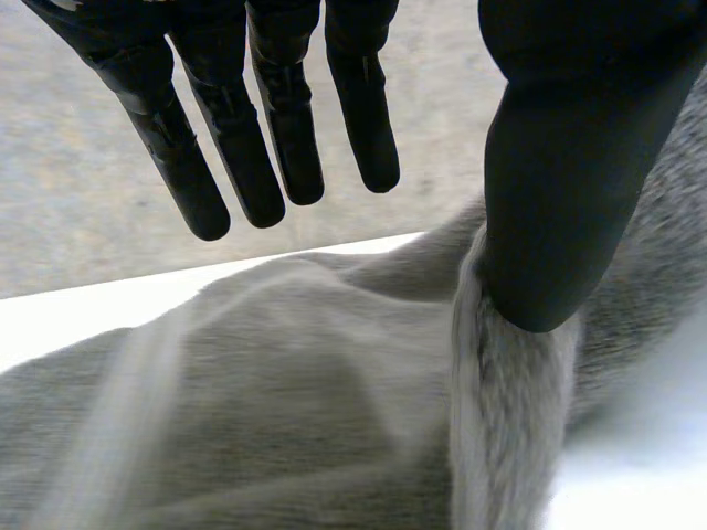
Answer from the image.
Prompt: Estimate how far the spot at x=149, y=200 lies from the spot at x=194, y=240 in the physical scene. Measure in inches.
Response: 3.1

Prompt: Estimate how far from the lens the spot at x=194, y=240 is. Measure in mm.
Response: 614

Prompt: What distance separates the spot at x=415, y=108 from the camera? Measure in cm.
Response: 67.1

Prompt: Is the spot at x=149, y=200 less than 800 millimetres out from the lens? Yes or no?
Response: Yes.

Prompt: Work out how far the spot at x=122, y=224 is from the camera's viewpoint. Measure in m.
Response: 0.585

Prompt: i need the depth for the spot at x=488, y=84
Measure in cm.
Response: 69.6

